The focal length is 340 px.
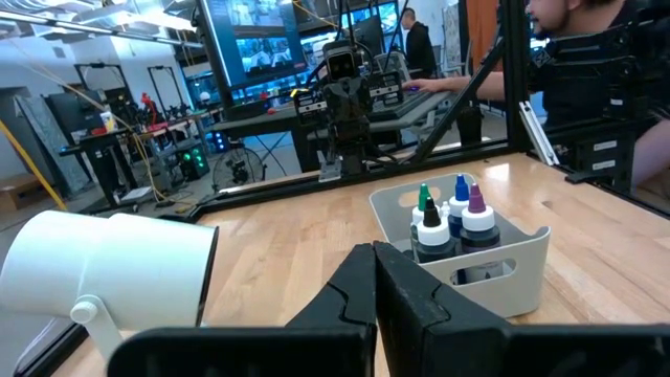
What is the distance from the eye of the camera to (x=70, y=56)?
4.34 meters

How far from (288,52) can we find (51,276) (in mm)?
1495

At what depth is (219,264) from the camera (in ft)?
1.77

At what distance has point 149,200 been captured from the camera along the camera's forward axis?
401.9 centimetres

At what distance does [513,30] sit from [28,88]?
5424 millimetres

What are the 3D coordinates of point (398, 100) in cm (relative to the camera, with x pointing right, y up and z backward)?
(11.0, 16.7, -61.4)

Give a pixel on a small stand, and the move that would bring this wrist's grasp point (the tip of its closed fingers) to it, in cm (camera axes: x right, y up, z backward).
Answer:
(101,327), offset (-20.1, -9.0, -16.1)

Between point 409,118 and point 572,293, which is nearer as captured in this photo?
point 572,293

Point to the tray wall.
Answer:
(526,274)

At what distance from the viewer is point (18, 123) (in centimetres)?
404.2

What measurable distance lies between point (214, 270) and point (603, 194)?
59.4 centimetres

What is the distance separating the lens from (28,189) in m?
4.64

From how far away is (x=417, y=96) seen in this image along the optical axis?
4.049ft

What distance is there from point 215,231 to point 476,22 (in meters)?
3.92

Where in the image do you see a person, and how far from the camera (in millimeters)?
[572,113], 796 millimeters

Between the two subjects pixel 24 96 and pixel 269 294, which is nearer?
pixel 269 294

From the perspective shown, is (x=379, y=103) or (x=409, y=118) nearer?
(x=379, y=103)

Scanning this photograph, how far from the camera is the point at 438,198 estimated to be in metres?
0.46

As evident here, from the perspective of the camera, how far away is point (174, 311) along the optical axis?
0.29 m

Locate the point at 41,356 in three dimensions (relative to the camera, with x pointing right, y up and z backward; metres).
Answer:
(-0.331, -0.184, -0.376)
